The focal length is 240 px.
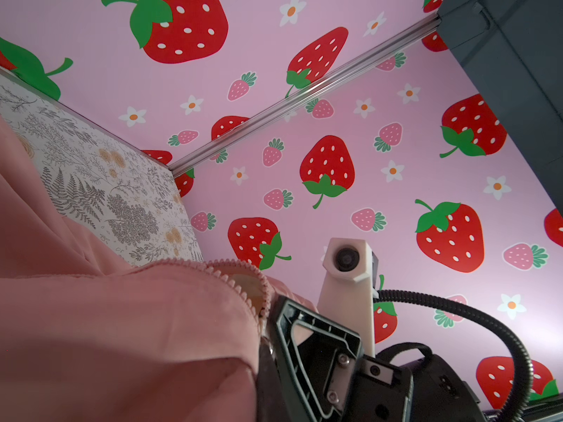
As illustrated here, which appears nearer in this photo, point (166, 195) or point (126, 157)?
point (126, 157)

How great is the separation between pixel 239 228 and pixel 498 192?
726 millimetres

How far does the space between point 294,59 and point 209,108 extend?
0.842 feet

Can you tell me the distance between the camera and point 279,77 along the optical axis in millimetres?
680

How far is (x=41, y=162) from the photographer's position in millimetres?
306

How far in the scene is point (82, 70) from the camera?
0.394 m

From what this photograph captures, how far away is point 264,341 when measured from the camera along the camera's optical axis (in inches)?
3.32

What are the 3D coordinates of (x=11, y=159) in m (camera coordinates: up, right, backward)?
(0.047, -0.257, -0.199)

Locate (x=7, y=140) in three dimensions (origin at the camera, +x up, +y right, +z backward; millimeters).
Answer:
(64, -263, -201)

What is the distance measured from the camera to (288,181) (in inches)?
30.38

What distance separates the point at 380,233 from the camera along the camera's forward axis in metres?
0.726

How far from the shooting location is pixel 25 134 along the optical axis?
298 millimetres

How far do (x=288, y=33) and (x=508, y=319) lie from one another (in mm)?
867

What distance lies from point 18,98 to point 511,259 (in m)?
1.084

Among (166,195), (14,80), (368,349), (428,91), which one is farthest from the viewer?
(428,91)

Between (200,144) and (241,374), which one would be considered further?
(200,144)

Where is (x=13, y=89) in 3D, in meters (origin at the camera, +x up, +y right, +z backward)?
(0.167, -0.392, -0.310)

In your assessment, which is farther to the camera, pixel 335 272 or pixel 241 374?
pixel 335 272

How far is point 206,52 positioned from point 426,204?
67.9cm

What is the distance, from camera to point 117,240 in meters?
0.384

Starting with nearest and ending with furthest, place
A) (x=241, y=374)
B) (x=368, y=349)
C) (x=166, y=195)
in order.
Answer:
(x=241, y=374) → (x=368, y=349) → (x=166, y=195)

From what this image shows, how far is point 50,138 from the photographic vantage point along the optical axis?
33.7 cm

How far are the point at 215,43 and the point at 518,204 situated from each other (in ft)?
2.768
